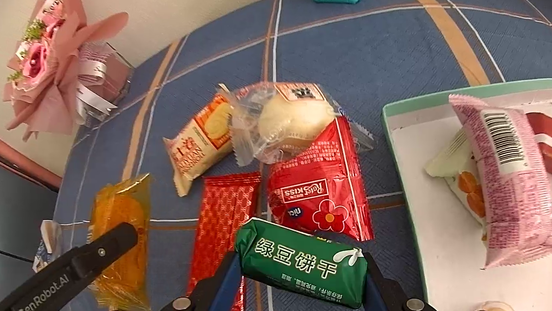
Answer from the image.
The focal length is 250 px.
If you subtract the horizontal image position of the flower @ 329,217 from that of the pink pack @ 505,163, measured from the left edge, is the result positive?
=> Yes.
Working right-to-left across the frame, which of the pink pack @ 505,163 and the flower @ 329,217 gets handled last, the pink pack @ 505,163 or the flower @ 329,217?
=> The flower.
